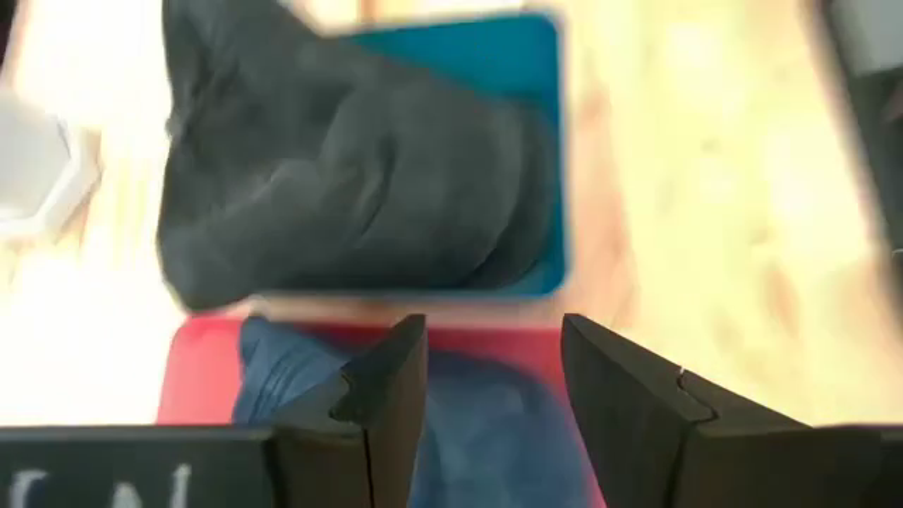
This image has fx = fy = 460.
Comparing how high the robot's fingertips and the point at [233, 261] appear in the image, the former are lower.
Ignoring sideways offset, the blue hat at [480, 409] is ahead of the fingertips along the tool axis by 103 millimetres.
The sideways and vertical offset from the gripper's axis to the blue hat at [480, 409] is 3 millimetres right and 103 millimetres down.
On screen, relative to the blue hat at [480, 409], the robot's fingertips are higher.
